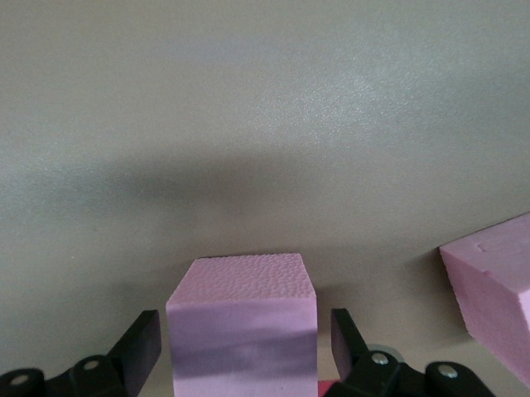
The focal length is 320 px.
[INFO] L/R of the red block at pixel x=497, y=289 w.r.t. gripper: right
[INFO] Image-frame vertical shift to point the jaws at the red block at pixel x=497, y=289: up
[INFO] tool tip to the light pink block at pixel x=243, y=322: 39 mm
